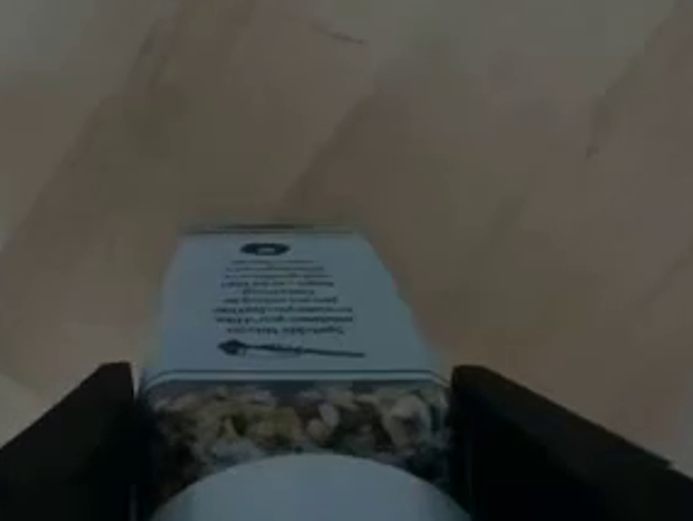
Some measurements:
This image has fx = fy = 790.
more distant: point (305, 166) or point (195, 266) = point (305, 166)
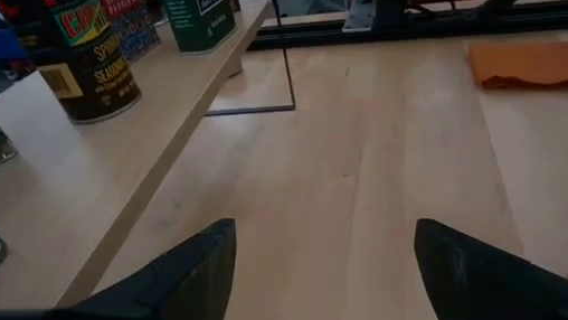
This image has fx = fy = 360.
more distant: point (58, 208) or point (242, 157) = point (242, 157)
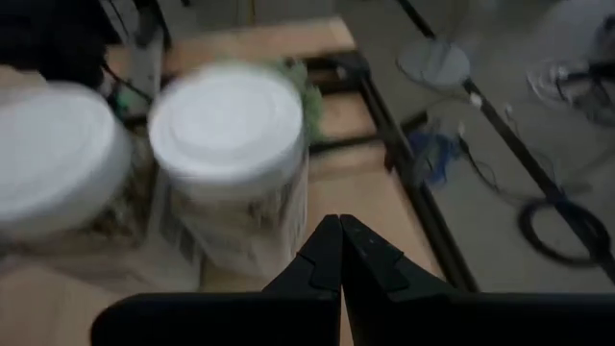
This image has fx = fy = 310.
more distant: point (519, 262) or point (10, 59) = point (519, 262)
